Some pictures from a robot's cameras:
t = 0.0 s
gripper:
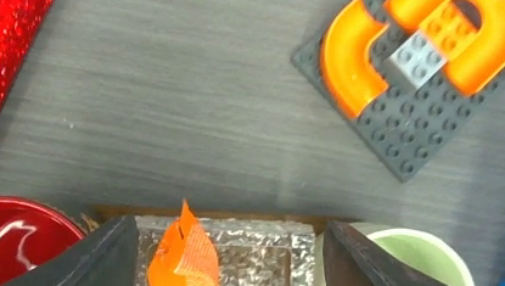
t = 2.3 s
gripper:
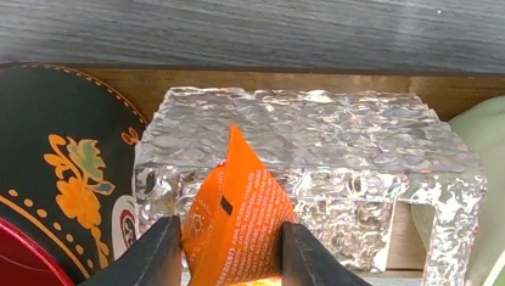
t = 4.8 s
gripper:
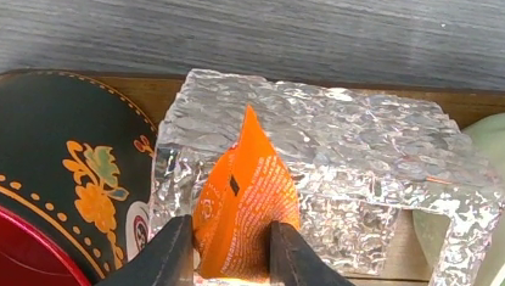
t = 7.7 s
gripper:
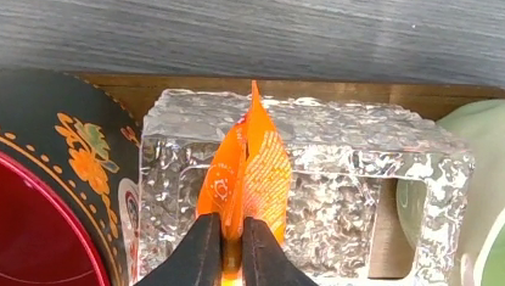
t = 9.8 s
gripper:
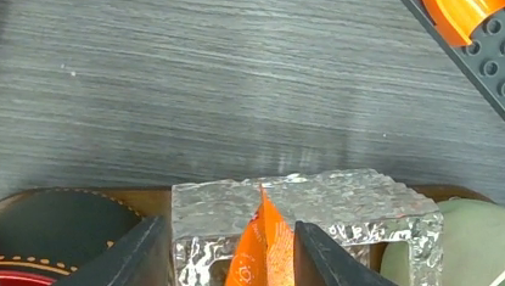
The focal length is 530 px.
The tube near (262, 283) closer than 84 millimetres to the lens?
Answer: no
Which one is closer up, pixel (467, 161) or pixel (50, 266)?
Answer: pixel (50, 266)
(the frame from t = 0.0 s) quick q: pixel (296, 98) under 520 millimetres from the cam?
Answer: yes
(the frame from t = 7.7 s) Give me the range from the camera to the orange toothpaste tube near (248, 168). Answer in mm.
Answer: 138 millimetres
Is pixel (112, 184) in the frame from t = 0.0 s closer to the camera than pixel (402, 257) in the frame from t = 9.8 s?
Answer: no
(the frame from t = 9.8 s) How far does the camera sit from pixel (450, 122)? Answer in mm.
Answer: 308 millimetres
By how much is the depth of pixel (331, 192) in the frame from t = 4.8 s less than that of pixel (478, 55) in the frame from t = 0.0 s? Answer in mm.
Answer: 244 millimetres
